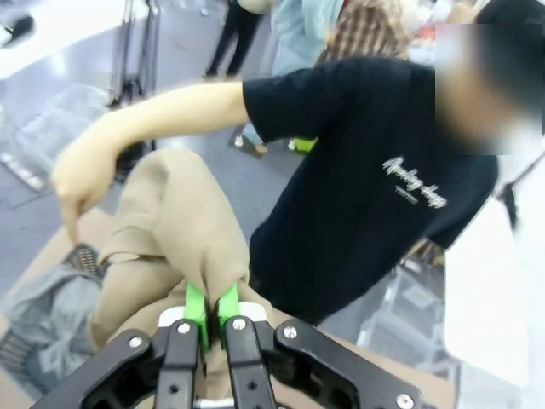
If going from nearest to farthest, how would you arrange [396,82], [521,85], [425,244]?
[521,85]
[396,82]
[425,244]

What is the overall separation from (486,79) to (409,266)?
84.18 inches

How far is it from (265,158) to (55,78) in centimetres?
206.7

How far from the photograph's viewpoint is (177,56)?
9.069ft

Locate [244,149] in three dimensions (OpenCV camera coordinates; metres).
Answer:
(-0.212, -0.471, 2.311)

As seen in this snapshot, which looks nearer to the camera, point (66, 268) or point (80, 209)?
point (80, 209)

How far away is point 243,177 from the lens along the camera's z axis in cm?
214.2

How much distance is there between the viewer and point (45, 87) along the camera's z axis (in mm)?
2013

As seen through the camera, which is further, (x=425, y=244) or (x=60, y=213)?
(x=425, y=244)

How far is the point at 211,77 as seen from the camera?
2662 mm

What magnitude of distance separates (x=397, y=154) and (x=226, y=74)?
100.47 inches

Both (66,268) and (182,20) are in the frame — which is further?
(182,20)

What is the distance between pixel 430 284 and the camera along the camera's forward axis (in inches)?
84.87

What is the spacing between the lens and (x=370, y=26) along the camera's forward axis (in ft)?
5.201

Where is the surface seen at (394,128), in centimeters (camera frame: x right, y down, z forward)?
(19.0, -13.0, 44.5)

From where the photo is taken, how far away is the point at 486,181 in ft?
1.502

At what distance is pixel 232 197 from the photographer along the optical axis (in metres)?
2.021

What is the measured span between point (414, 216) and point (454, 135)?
6.20 inches

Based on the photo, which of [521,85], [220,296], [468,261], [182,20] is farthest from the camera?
[182,20]

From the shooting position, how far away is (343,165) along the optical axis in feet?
1.673

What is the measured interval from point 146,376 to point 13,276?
1.756 m

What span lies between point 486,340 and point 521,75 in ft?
3.407

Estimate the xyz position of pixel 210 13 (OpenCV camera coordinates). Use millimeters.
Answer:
(-860, -2753, 3623)
